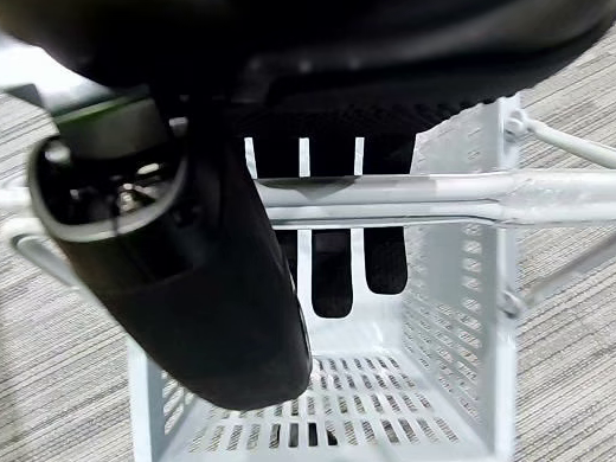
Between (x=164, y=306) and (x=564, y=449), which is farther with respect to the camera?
(x=564, y=449)

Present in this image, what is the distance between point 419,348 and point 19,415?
722 millimetres

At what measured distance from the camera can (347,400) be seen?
32.8 centimetres

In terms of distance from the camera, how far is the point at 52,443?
1.990ft

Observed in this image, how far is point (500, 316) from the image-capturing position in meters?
0.25

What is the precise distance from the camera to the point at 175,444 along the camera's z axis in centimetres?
27.1

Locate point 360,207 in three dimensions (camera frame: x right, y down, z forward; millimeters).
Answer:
(16, -7, 109)

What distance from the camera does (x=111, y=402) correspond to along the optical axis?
24.74 inches

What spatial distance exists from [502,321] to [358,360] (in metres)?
0.18

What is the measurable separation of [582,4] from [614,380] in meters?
0.72

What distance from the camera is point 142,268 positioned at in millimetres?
52

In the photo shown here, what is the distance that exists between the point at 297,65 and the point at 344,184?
2.16 inches

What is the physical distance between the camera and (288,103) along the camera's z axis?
0.06 meters

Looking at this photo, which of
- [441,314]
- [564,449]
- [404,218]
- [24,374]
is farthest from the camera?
[24,374]

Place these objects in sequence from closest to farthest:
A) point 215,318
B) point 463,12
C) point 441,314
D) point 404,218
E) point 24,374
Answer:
point 463,12
point 215,318
point 404,218
point 441,314
point 24,374

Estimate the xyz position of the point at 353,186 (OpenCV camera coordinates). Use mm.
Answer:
(13, -13, 106)

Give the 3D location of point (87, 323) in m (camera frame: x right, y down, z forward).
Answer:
(-0.435, 0.183, 0.699)

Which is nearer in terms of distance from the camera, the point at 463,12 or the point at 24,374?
the point at 463,12

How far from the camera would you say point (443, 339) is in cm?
33.3

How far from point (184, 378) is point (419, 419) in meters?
0.28

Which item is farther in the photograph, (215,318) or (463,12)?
(215,318)

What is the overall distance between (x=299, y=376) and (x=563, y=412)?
64.2cm

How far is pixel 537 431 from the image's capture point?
0.54 m
